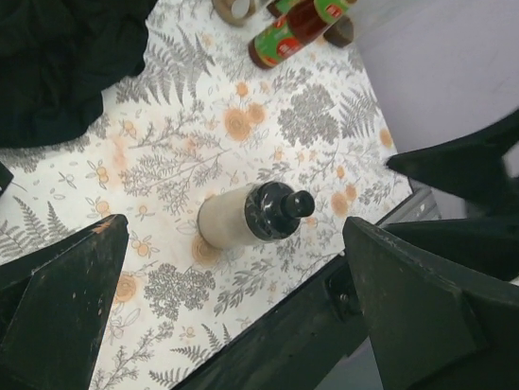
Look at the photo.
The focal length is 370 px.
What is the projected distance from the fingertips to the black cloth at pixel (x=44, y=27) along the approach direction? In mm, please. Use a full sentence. Along the gripper's pointing direction, the black cloth at pixel (x=44, y=27) lies ahead of the fingertips by 214mm.
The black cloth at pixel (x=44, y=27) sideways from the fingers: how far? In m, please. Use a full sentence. The sideways correction needed to align the end effector with the black cloth at pixel (x=44, y=27) is 0.16m left.
